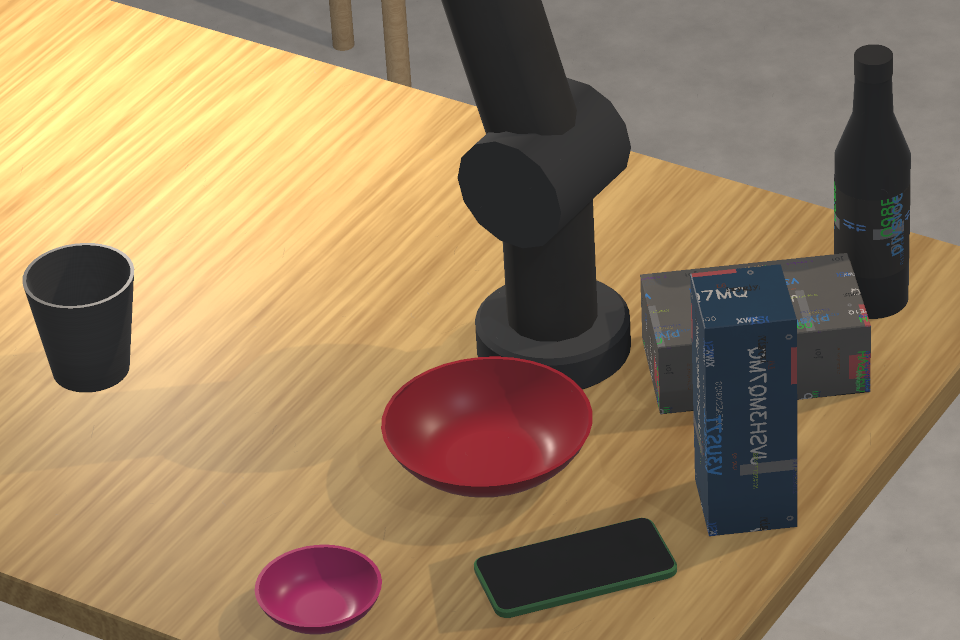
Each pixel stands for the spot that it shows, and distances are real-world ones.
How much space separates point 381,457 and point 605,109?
1.045ft

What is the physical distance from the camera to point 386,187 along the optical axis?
130.02 inches

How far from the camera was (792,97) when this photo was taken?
4850mm

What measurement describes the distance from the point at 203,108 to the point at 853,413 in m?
0.712

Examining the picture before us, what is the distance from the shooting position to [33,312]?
305.7cm

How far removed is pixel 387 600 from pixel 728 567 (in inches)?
9.96

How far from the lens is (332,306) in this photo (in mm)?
3168

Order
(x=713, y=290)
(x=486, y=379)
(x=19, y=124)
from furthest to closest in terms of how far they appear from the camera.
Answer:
(x=19, y=124) > (x=486, y=379) > (x=713, y=290)

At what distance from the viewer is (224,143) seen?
337.0 cm

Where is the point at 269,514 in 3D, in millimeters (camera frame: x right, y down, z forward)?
(-160, 147, 2955)

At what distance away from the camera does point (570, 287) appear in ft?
9.936

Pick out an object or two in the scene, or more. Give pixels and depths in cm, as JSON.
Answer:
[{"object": "cup", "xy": [83, 313], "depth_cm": 303.0}]

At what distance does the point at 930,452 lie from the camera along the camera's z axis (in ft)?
13.992

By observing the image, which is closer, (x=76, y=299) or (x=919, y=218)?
(x=76, y=299)

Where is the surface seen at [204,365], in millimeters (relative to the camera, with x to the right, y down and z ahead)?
(-220, 36, 3112)

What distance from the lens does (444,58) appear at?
4.964 metres

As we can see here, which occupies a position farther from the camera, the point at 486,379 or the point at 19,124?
the point at 19,124

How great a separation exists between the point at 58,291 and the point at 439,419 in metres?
0.332
